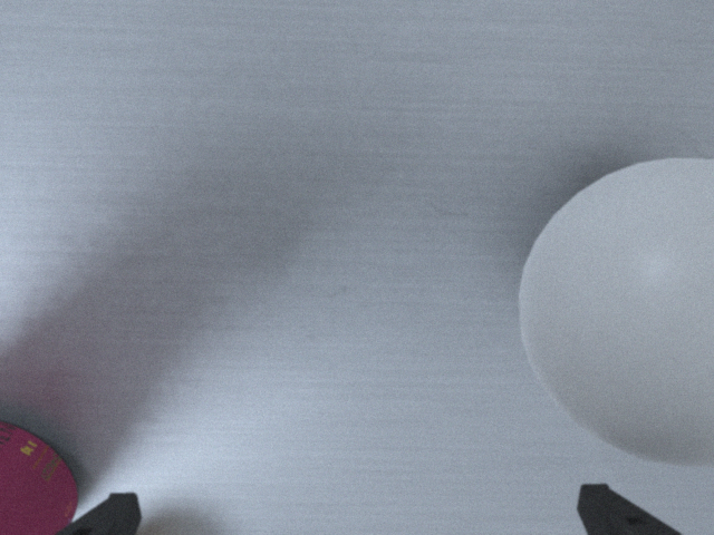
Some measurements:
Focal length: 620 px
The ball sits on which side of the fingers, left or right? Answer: right
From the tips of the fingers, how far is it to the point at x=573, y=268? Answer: about 2.7 inches
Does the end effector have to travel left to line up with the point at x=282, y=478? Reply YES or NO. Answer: YES
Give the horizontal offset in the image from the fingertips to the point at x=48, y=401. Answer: left by 3.6 inches
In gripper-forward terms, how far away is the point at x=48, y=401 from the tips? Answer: about 1.9 inches
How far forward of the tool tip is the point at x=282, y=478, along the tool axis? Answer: about 1.9 inches
